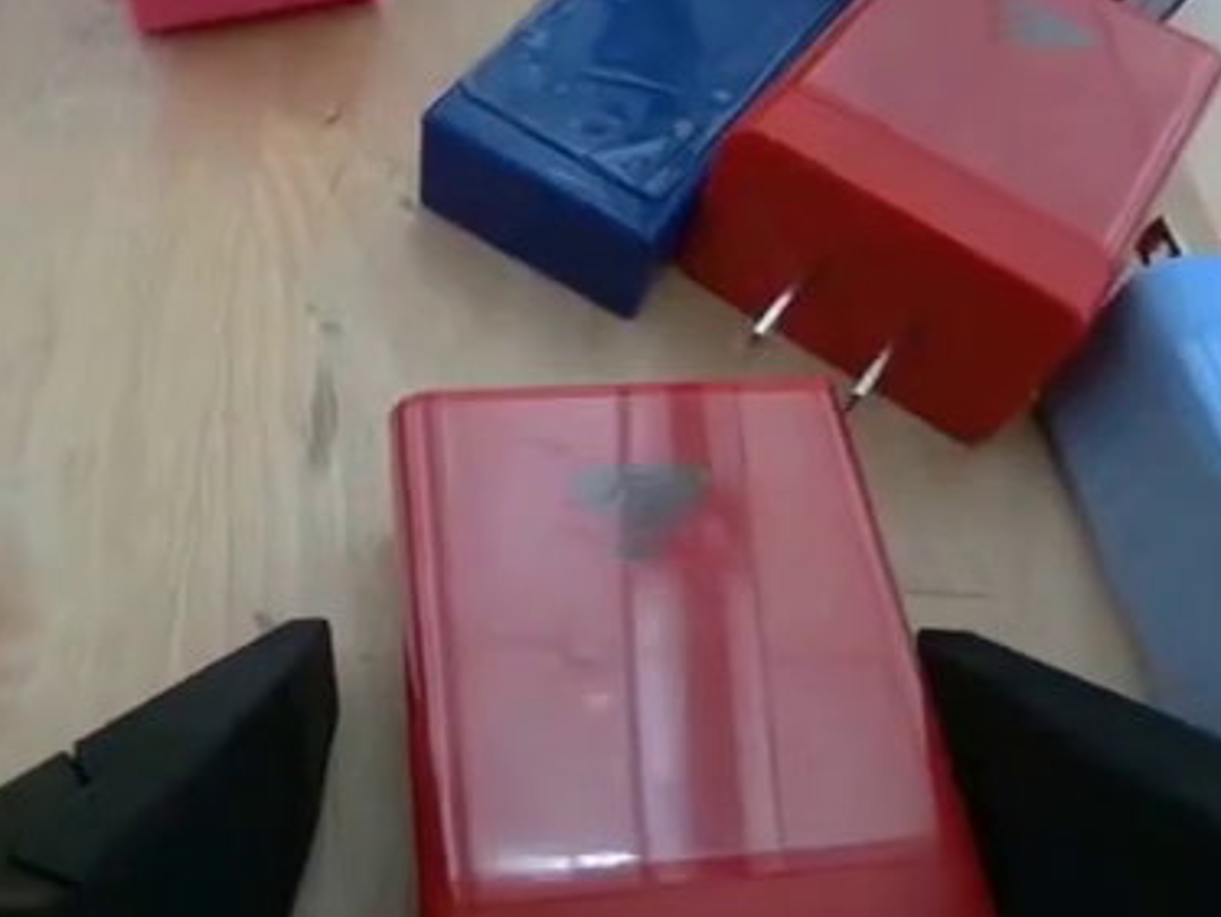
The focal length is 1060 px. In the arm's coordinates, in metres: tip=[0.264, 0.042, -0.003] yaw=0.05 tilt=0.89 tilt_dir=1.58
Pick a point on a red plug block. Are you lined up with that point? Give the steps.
Red plug block: at (941, 171)
Spot straight below the gripper: (611, 662)
Gap right in the picture ~ 0.038 m
Gap up in the picture ~ 0.051 m
Picture right, in the arm's axes = (cos(yaw), sin(yaw)) = (cos(0.05), sin(0.05)) = (0.999, 0.050)
Picture up, in the arm's axes = (-sin(yaw), cos(yaw)) = (-0.050, 0.999)
Move = gap right * picture right + gap up * picture up = 0.038 * (0.999, 0.050) + 0.051 * (-0.050, 0.999) = (0.035, 0.053) m
New position = tip + move = (0.264, 0.042) + (0.035, 0.053) = (0.299, 0.095) m
Distance to move = sqrt(0.035**2 + 0.053**2) = 0.064 m
Lined up (within 0.02 m)? 0.064 >= 0.02, so no
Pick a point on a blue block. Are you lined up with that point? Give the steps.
Blue block: at (572, 132)
Spot straight below the gripper: (611, 662)
Gap right in the picture ~ -0.003 m
Gap up in the picture ~ 0.065 m
Picture right, in the arm's axes = (cos(yaw), sin(yaw)) = (cos(0.05), sin(0.05)) = (0.999, 0.050)
Picture up, in the arm's axes = (-sin(yaw), cos(yaw)) = (-0.050, 0.999)
Move = gap right * picture right + gap up * picture up = -0.003 * (0.999, 0.050) + 0.065 * (-0.050, 0.999) = (-0.006, 0.065) m
New position = tip + move = (0.264, 0.042) + (-0.006, 0.065) = (0.258, 0.107) m
Distance to move = sqrt((-0.006)**2 + 0.065**2) = 0.065 m
Lined up (within 0.02 m)? 0.065 >= 0.02, so no
